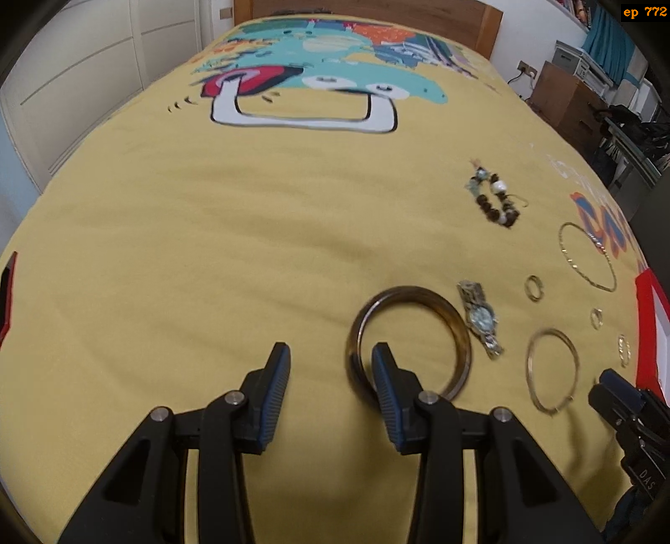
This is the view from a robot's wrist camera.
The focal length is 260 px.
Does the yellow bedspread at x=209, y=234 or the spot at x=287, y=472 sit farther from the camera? yellow bedspread at x=209, y=234
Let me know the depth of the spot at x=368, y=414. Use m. 0.120
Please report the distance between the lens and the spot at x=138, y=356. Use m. 0.121
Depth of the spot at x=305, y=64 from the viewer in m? 0.382
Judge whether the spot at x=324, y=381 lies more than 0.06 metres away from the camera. yep
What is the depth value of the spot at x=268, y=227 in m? 0.168
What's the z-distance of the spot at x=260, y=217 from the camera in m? 0.171
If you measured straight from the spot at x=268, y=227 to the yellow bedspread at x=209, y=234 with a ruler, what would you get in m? 0.044
